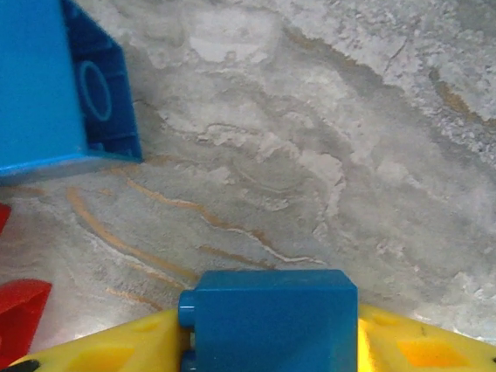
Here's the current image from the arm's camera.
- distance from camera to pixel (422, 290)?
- Around 0.092 m.
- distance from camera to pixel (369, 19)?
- Around 0.091 m.
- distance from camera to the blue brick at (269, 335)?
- Around 0.075 m.
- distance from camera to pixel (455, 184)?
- Around 0.092 m.
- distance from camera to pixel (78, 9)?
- Around 0.070 m.
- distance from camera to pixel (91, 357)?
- Around 0.071 m.
